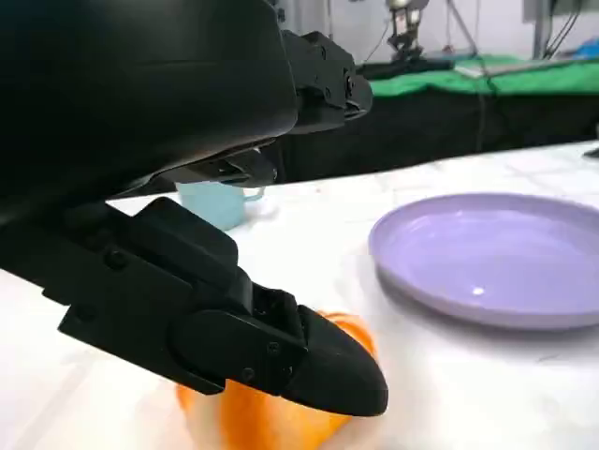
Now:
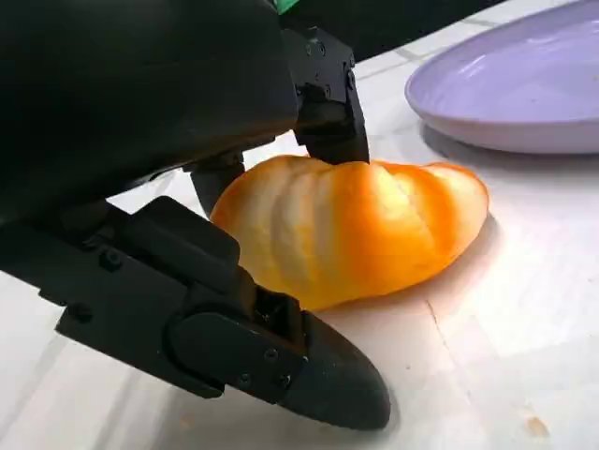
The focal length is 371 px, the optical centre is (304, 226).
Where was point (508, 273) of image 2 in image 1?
[398, 390]
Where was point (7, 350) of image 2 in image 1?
[21, 378]
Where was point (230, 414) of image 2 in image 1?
out of view
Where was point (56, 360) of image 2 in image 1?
[69, 395]
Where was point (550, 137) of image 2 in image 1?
[442, 305]
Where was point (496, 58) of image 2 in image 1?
[435, 221]
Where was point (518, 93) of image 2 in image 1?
[442, 255]
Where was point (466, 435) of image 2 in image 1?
out of view
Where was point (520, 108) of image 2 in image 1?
[440, 268]
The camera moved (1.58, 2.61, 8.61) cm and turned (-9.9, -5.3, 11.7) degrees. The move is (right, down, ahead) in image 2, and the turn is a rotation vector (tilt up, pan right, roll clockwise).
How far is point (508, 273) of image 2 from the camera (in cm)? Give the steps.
Same point in image 1: (398, 390)
Lens distortion: small
Without the rotation = (398, 390) rotated by (9.9, 5.3, -11.7) degrees = (454, 297)
Disparity in x = 454 - 508 = -54 px
Pixels from centre = 454 - 304 = 150 px
Depth = (focal length * move right - pixels from centre * move ahead) / disparity = (371 * 1.58 - 150 * 8.61) / (-54) = (586.18 - 1291.5) / (-54) = -705.32 / (-54) = 13.1 cm
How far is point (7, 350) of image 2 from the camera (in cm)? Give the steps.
Same point in image 1: (21, 378)
Lens distortion: small
Without the rotation = (21, 378) rotated by (9.9, 5.3, -11.7) degrees = (112, 345)
Disparity in x = 112 - 7 = 105 px
Pixels from centre = 112 - 304 = -192 px
Depth = (focal length * move right - pixels from centre * move ahead) / disparity = (371 * 1.58 - (-192) * 8.61) / 105 = (586.18 - (-1653.12)) / 105 = 2239.3 / 105 = 21.3 cm
